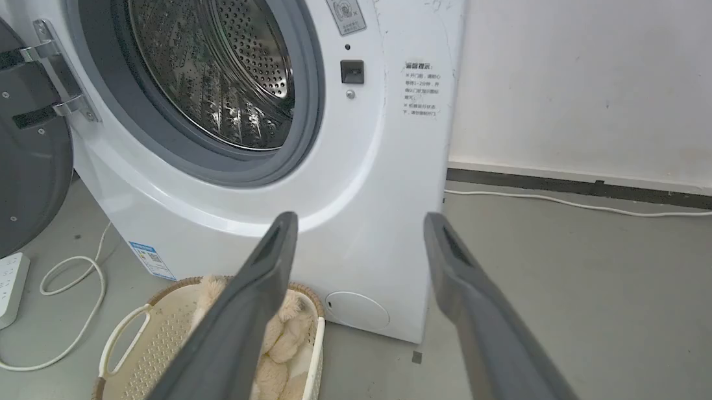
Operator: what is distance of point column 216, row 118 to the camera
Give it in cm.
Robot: 52.9 centimeters
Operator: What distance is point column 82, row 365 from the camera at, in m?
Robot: 0.579 meters
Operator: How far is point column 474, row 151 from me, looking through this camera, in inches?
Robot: 34.2 inches
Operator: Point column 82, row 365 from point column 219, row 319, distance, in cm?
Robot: 77.3 centimeters
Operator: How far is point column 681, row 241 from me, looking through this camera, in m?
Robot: 0.708 meters
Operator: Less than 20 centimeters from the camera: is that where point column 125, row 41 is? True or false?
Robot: false
